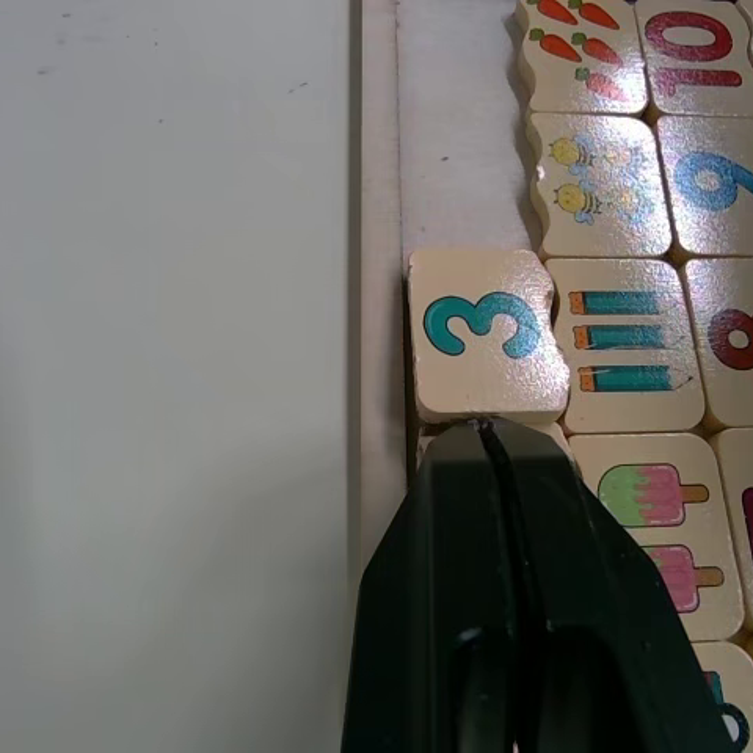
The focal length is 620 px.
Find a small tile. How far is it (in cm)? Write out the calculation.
Pixel: (490, 360)
Opposite edges: (411, 335), (552, 335)
Size in pixels = 552 − 411 = 141 px
True size ≈ 2.6 cm
Distance = focal length × true size / size in pixels = 620 × 2.6 / 141 = 11.4 cm
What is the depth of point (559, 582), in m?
0.062
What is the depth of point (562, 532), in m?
0.068
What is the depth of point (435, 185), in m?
0.131
